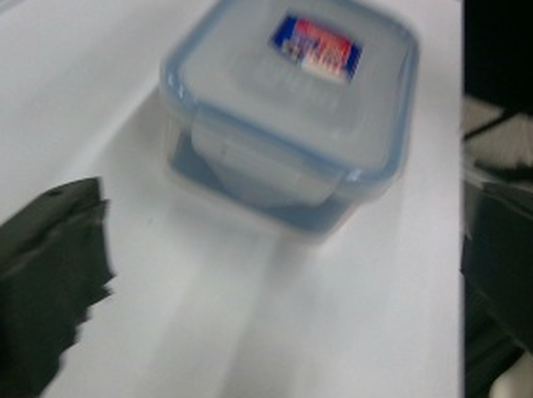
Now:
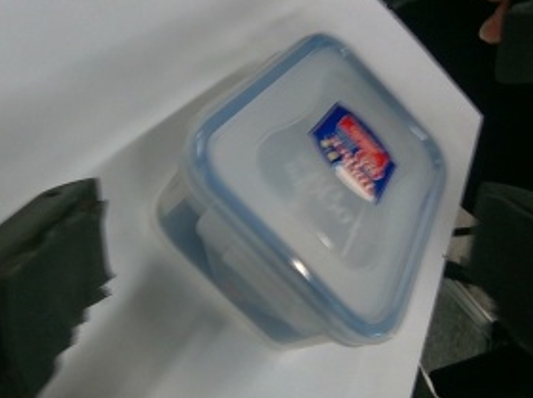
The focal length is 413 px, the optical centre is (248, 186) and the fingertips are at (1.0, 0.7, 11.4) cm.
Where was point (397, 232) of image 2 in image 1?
[378, 98]
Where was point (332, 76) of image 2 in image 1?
out of view
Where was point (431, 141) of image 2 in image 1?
[391, 20]
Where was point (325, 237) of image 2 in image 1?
[308, 117]
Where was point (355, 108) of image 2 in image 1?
[306, 15]
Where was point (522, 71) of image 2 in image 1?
out of view
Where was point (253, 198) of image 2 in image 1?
[230, 103]
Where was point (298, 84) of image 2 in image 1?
[246, 10]
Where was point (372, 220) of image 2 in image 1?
[350, 94]
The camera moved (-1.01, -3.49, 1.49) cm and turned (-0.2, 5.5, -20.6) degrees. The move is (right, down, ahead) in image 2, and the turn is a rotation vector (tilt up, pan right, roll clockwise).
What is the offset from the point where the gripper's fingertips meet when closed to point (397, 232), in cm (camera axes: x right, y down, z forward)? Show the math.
Match in image 1: (378, 98)
Lens distortion: small
With the camera's turn undone = (378, 98) rotated by (0.2, -5.5, 20.6) degrees = (358, 142)
Disparity in y = 142 - 232 = -90 px
Pixels from centre = 142 - 186 = -44 px
Depth = (focal length * move down - pixels from centre * move ahead) / disparity = (413 * (-3.49) - (-44) * 1.49) / (-90) = (-1441.37 - (-65.56)) / (-90) = -1375.81 / (-90) = 15.3 cm
Right of the camera = (x - centre x) * depth / focal length = (397 - 248) * 15.3 / 413 = 5.5 cm
Down from the camera = (y - centre y) * depth / focal length = (232 - 186) * 15.3 / 413 = 1.7 cm
Offset = (right, down, depth) - fingertips = (5.5, 1.7, 15.3) - (1.0, 0.7, 11.4) = (4.5, 1.0, 3.9) cm
Between the fingers? no
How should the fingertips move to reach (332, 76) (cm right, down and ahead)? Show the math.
Match in image 1: out of view, so can't triangulate
Estimated depth ≈ 17.8 cm
Right of the camera = (x - centre x) * depth / focal length = (332 - 248) * 17.8 / 413 = 3.6 cm
Down from the camera = (y - centre y) * depth / focal length = (76 - 186) * 17.8 / 413 = -4.7 cm
Offset = (right, down, depth) - fingertips = (3.6, -4.7, 17.8) - (1.0, 0.7, 11.4) = (2.6, -5.4, 6.4) cm
Between the fingers? no
